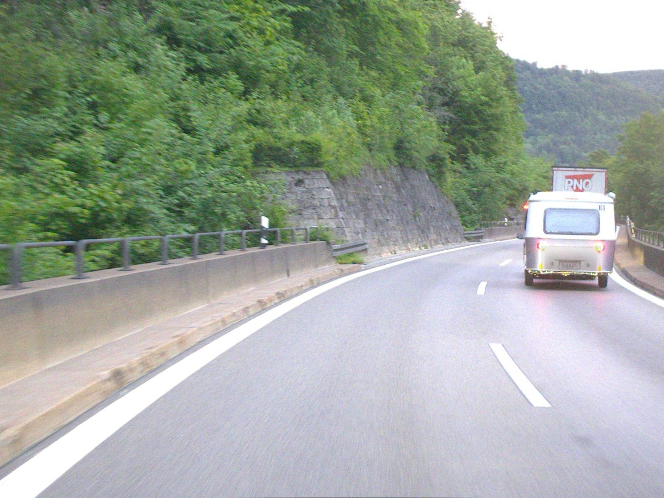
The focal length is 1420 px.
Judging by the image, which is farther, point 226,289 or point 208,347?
point 226,289

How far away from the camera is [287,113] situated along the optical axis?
1973 inches

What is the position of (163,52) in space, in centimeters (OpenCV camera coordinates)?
(-512, -593, 4336)

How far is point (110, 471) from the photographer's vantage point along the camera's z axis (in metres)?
8.61

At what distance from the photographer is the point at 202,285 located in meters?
20.9

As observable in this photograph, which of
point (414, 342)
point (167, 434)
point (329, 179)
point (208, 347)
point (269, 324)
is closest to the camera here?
point (167, 434)

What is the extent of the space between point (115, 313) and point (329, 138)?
31937mm

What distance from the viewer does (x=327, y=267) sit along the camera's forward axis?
3714 cm

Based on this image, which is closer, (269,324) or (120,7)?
(269,324)

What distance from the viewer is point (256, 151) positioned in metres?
43.5

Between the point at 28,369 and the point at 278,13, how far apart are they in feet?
140

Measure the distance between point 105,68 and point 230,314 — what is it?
69.0 feet

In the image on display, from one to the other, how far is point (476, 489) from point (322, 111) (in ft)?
140

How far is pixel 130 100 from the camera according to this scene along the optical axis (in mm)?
37060

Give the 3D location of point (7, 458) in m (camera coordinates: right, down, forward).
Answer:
(-1.93, 1.24, 8.47)

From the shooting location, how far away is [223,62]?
48016 millimetres

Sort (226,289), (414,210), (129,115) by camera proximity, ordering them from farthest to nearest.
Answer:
(414,210) → (129,115) → (226,289)

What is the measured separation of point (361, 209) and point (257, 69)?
5946 mm

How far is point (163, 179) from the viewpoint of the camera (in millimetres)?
32392

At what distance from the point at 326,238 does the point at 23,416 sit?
96.5 ft

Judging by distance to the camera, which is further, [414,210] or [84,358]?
[414,210]

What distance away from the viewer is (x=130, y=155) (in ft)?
116

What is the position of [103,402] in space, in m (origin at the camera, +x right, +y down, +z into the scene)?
(-1.81, 1.20, 11.26)
